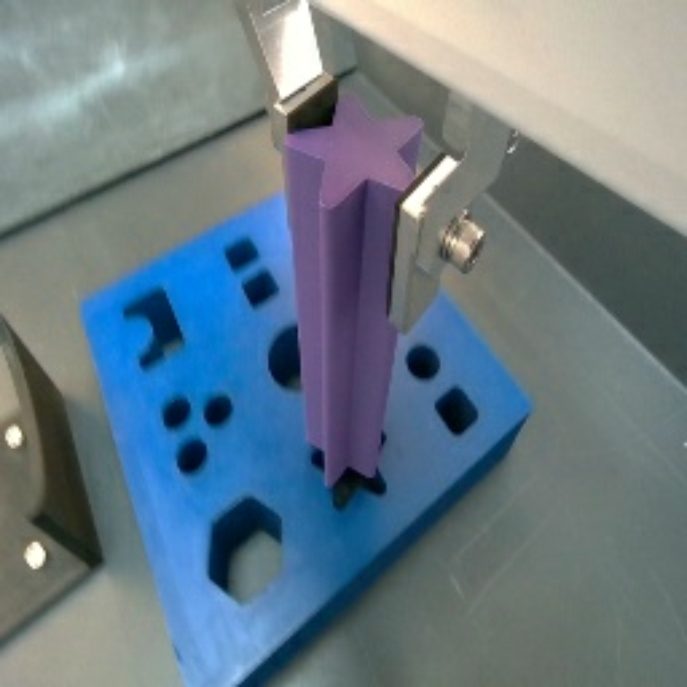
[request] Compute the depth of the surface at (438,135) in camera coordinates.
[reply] It's roughly 18in from the lens.
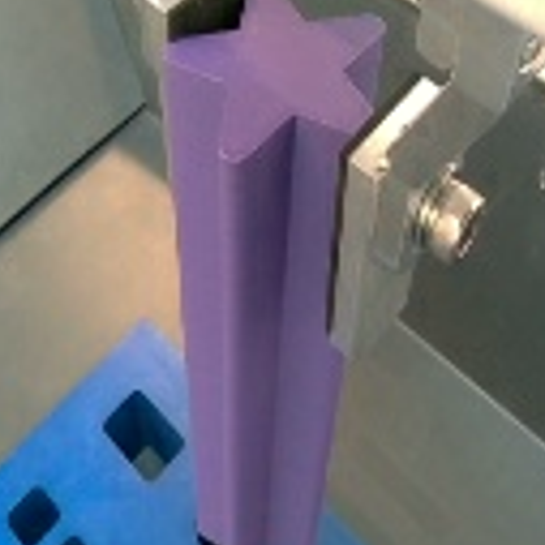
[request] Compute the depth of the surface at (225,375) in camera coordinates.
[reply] It's roughly 6in from the lens.
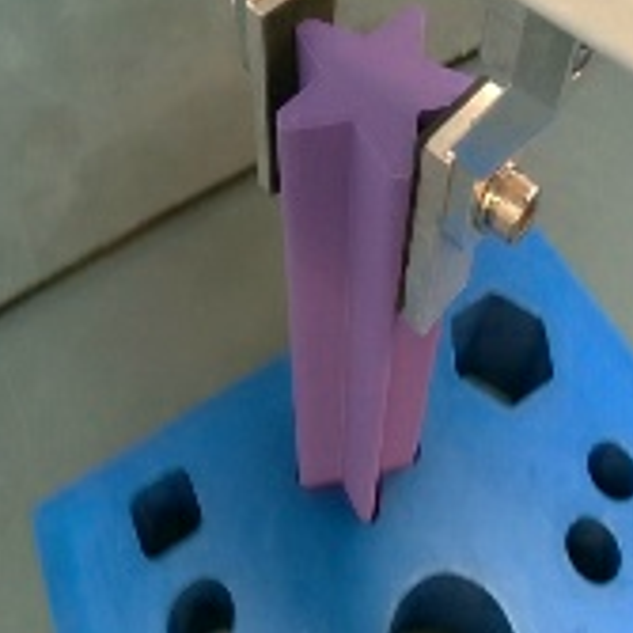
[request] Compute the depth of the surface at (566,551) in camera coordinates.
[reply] It's roughly 8in from the lens.
